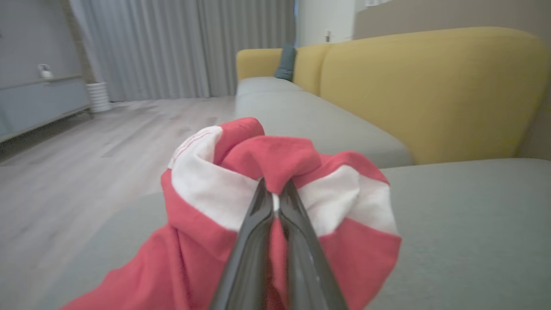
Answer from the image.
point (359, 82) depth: 102 cm.
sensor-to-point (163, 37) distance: 307 cm.
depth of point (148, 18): 294 cm.
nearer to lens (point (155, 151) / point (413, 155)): Point (413, 155).
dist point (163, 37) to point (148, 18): 30 cm.
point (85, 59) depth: 248 cm.
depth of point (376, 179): 11 cm.
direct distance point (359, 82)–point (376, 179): 106 cm.
